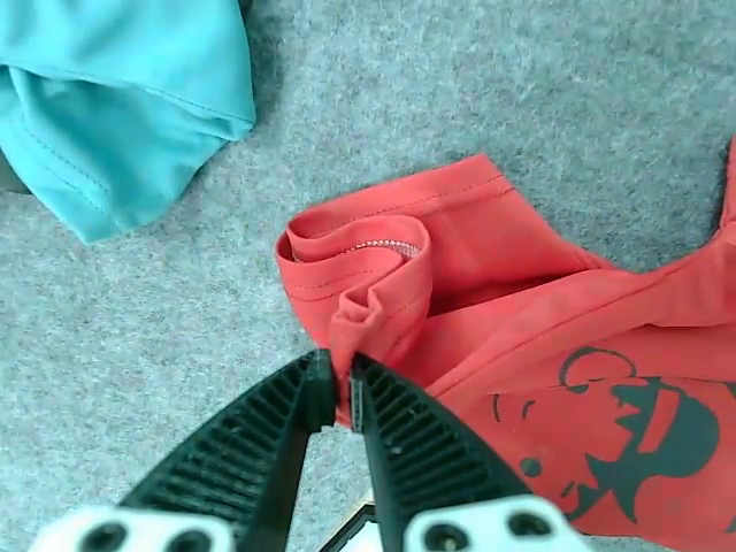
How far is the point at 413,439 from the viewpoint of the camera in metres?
0.10

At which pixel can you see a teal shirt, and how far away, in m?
(116, 104), 0.184 m

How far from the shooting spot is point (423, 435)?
0.317 ft

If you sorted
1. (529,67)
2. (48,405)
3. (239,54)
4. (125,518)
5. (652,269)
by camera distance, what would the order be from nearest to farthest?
(125,518) < (239,54) < (529,67) < (652,269) < (48,405)

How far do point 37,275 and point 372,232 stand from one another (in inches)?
5.94

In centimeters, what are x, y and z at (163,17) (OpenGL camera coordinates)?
(-5.9, 7.8, -16.1)

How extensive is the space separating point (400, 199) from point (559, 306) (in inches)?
2.74

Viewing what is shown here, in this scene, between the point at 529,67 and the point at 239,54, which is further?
the point at 529,67

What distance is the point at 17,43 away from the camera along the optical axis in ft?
0.51

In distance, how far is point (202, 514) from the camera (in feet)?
0.26

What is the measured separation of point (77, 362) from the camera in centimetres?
24.3

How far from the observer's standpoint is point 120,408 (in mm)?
251

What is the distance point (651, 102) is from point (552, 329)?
95 mm

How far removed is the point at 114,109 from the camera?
7.25 inches

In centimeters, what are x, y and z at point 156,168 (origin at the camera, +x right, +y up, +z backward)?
(-7.4, 3.8, -19.4)

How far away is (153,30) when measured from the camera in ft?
0.53

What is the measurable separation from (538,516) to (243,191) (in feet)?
0.56

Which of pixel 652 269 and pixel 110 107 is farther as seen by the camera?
pixel 652 269
